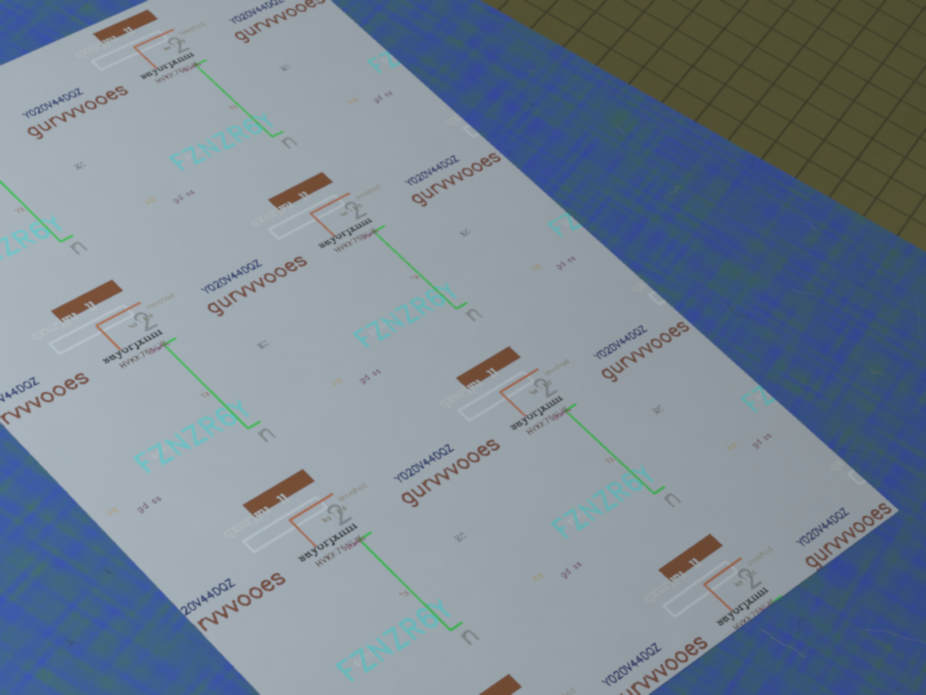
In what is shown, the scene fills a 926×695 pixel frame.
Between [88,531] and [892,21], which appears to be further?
[892,21]

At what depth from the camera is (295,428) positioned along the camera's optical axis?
82.9cm

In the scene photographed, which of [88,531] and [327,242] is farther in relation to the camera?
[327,242]

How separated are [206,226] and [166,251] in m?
0.018

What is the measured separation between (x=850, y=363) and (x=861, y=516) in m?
0.064

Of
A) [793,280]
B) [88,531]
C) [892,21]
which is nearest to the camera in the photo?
[88,531]

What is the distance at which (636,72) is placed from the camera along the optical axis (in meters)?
2.212

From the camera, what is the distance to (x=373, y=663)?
2.557ft

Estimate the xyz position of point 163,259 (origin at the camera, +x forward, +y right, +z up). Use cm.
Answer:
(86.2, -9.3, 2.7)

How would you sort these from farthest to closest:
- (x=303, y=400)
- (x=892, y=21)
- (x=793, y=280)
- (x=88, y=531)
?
(x=892, y=21)
(x=793, y=280)
(x=303, y=400)
(x=88, y=531)

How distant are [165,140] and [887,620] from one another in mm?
274

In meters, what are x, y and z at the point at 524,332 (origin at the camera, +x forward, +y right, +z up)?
(0.877, 0.019, 0.005)

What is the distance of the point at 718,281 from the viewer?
0.913 m

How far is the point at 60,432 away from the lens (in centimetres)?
80.8

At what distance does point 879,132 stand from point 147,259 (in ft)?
4.744

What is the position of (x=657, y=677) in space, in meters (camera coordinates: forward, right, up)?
(0.800, 0.056, -0.094)

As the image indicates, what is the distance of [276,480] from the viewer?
81.5cm

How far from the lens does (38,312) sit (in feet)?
2.742

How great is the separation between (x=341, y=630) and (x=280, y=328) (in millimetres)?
112

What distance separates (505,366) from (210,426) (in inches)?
3.90

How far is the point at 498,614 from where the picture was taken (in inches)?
31.54

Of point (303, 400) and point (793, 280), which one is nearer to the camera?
point (303, 400)

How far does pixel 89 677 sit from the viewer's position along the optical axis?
755 mm
